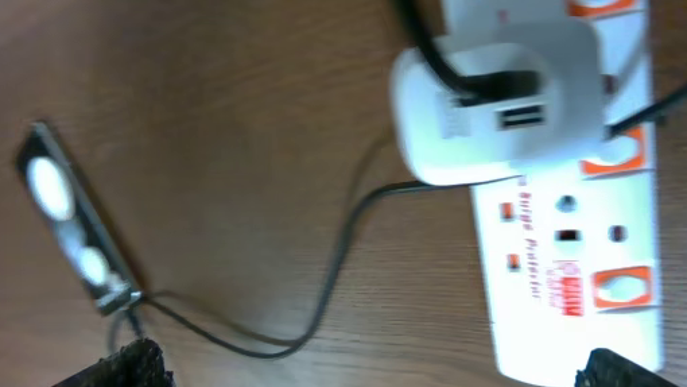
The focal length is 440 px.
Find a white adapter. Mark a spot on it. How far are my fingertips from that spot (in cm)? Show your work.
Where the fingertips would meet: pixel (376, 367), depth ≈ 9.5 cm
White adapter: pixel (472, 144), depth ≈ 14.4 cm
Ahead = object depth − fingertip depth = 14.4 − 9.5 = 4.9 cm
Right of the fingertips ≈ 3.1 cm
Down from the fingertips ≈ -5.5 cm
Total distance = √(ahead² + right² + down²) = √(4.9² + 3.1² + (-5.5)²) = 8.0 cm
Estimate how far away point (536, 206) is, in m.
0.172
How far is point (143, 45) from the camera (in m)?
0.283
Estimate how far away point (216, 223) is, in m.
0.300
